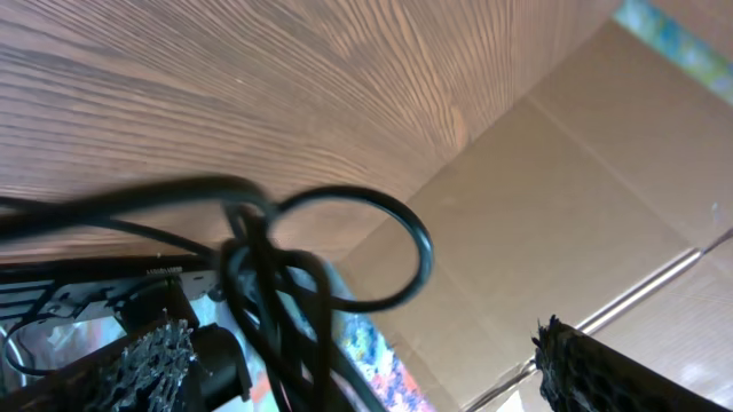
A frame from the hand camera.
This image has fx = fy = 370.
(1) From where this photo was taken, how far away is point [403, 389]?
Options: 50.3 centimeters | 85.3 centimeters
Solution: 85.3 centimeters
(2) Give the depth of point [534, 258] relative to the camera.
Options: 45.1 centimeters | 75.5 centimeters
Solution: 75.5 centimeters
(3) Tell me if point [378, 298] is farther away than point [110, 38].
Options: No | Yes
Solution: Yes
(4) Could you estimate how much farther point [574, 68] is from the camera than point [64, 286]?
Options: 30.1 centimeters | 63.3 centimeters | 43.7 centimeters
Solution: 43.7 centimeters
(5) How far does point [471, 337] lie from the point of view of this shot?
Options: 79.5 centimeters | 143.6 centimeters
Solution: 79.5 centimeters
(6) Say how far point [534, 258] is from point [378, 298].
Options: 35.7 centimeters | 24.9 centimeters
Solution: 35.7 centimeters
